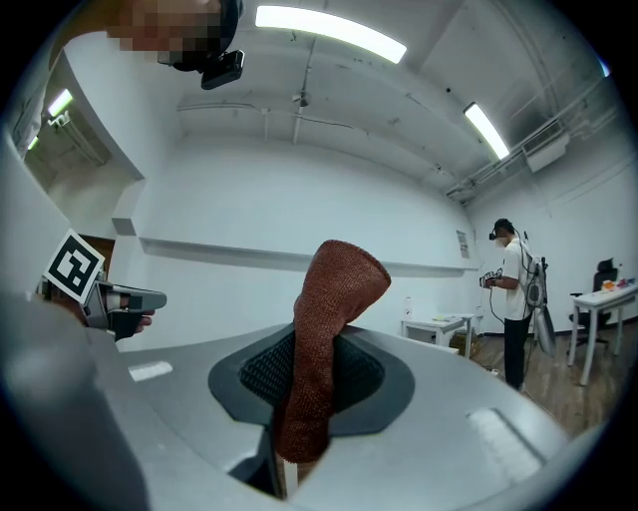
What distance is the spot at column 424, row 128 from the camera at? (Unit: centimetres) Approx. 152.0 cm.
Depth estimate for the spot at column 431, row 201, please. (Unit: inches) Approx. 87.3 in.
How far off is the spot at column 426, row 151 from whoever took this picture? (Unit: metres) Approx. 1.858 m.
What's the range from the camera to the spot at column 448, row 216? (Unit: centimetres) Approx. 226.8 cm.
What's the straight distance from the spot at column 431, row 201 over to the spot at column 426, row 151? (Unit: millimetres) Approx. 851 mm.
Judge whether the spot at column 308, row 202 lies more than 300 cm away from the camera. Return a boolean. False
